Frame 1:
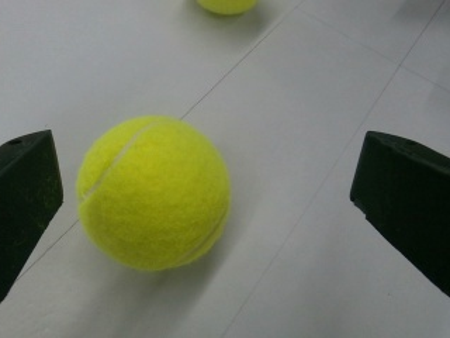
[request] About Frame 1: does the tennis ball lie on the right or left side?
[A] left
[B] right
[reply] [A] left
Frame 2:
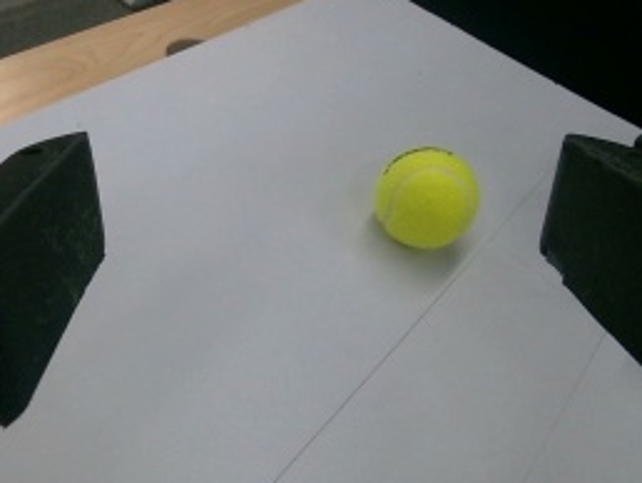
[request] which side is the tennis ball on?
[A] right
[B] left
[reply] [A] right
